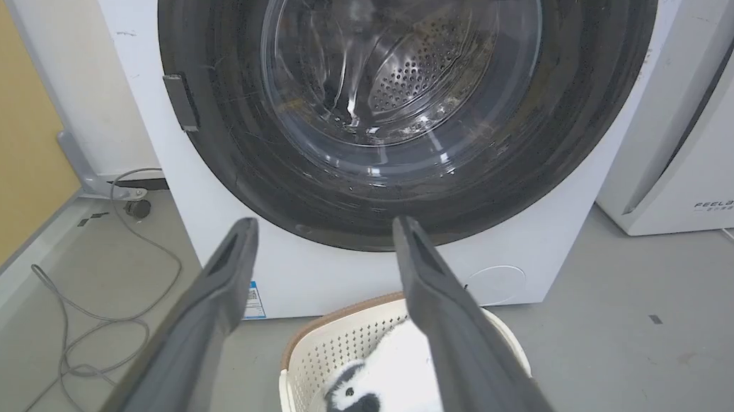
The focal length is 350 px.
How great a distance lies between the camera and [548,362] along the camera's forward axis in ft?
2.032

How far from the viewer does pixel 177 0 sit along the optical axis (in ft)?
0.982

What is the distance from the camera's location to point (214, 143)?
38.4cm

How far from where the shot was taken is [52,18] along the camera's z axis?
0.730 meters

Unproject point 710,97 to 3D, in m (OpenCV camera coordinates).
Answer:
(0.626, -0.199, 0.652)

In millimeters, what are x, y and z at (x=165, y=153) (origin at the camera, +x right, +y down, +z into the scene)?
(-255, -66, 410)

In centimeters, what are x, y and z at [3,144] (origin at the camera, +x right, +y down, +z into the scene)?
(-84.3, -14.4, 69.1)

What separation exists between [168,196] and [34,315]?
0.462 metres

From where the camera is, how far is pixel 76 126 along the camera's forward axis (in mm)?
897

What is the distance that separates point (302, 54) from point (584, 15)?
0.292 meters

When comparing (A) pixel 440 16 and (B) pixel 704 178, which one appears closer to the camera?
(A) pixel 440 16

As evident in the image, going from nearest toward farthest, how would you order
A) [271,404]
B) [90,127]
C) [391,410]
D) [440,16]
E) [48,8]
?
[440,16] < [391,410] < [271,404] < [48,8] < [90,127]

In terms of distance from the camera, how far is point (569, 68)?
1.244 ft

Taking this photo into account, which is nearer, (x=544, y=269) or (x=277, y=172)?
(x=277, y=172)

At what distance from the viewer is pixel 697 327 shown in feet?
2.205

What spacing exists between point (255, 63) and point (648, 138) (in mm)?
826

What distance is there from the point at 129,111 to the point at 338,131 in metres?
0.771

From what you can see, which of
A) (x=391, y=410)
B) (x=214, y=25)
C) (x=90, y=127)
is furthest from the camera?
(x=90, y=127)

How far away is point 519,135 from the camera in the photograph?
42.4cm

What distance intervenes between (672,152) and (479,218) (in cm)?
55.9

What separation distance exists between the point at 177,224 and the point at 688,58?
1195mm

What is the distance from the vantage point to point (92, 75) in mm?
823

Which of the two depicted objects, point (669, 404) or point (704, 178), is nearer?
point (669, 404)
